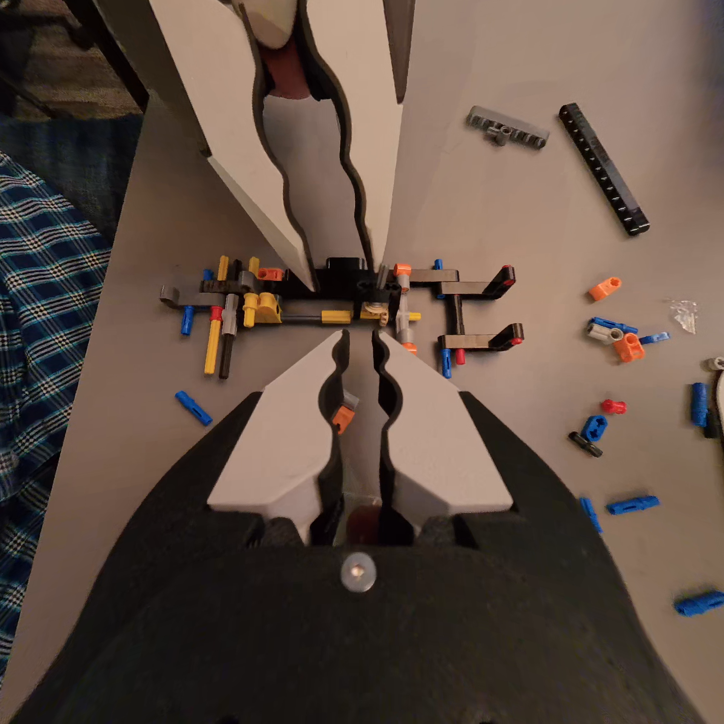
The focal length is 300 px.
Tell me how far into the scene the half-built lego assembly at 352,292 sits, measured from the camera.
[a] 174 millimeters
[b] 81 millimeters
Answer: a
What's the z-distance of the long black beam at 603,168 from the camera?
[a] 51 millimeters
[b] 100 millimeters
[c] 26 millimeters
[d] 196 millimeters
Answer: d
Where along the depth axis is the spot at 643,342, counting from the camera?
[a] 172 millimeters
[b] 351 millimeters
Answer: a
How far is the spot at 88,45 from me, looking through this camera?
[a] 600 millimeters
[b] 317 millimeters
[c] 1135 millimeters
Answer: c
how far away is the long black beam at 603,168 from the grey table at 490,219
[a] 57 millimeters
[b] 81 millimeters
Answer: b
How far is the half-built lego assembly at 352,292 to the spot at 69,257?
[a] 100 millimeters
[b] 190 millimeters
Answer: b
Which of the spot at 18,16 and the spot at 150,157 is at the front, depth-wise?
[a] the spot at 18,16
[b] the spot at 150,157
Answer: b
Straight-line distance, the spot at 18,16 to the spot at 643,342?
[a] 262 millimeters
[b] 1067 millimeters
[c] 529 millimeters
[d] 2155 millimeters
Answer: d
